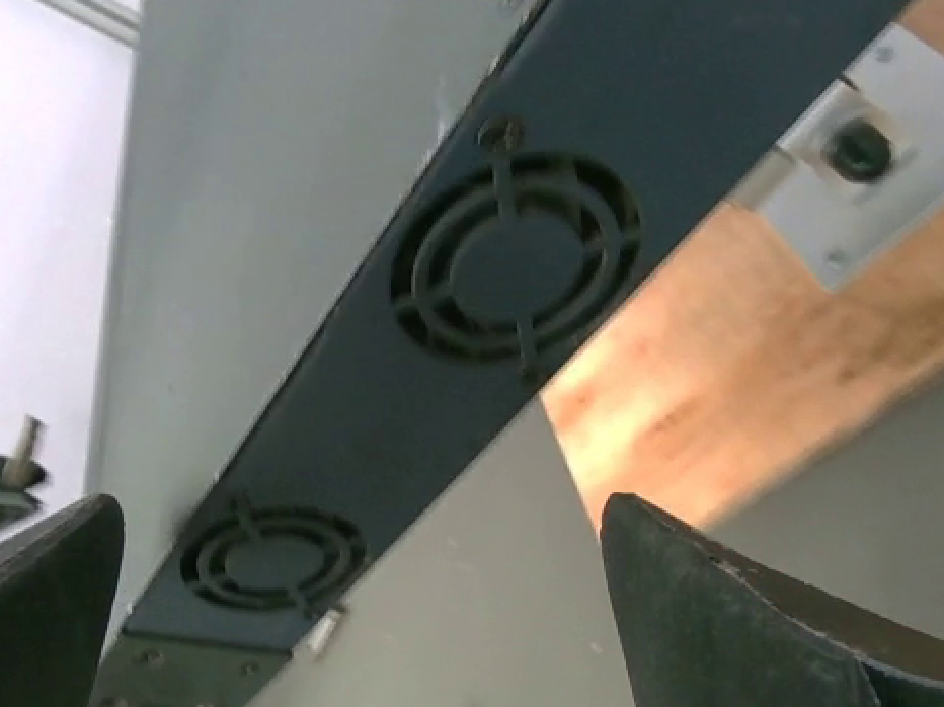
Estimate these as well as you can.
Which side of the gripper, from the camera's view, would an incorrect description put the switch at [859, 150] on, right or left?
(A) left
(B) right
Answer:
A
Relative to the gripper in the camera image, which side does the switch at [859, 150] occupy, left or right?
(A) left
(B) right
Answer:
B
